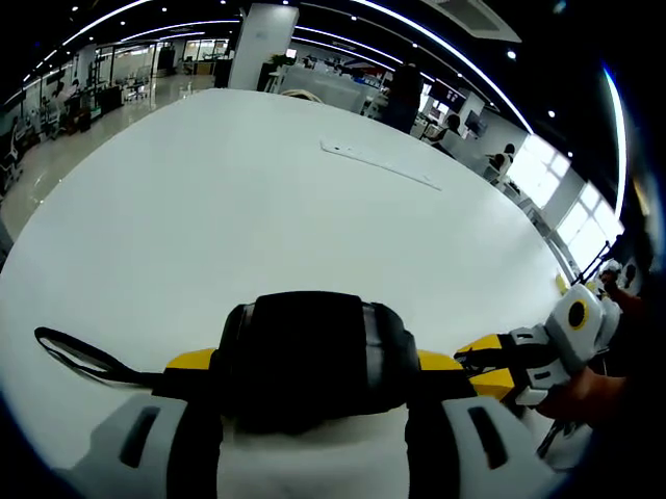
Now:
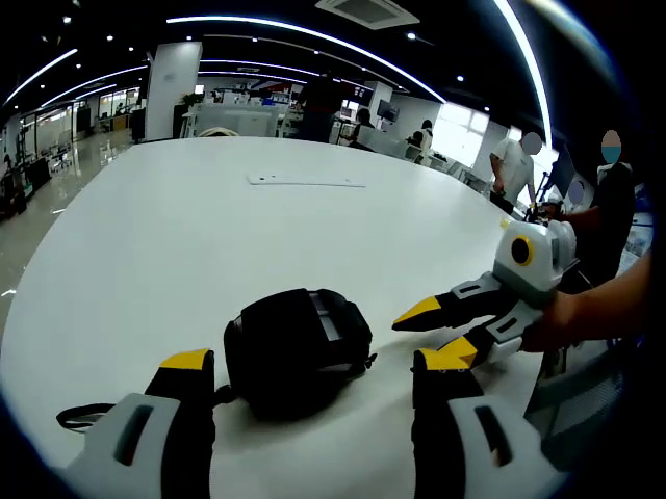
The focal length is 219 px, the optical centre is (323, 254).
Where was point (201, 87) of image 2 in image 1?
[293, 52]
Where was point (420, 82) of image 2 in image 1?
[512, 105]
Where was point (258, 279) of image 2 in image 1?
[299, 249]
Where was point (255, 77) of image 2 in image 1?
[350, 55]
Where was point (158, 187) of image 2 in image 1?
[225, 129]
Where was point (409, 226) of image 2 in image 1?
[473, 245]
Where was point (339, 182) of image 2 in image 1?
[414, 177]
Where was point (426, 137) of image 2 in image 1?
[506, 162]
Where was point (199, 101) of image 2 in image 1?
[289, 64]
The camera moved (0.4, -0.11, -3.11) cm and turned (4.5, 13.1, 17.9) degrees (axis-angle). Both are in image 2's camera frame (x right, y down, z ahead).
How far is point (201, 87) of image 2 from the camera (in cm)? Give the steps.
Same point in image 1: (293, 52)
Lens distortion: too large to triangulate
Depth by eye ~ 411.0 cm
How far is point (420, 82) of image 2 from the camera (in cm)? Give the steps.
Same point in image 1: (512, 105)
Lens distortion: too large to triangulate
Depth by eye ~ 392.2 cm
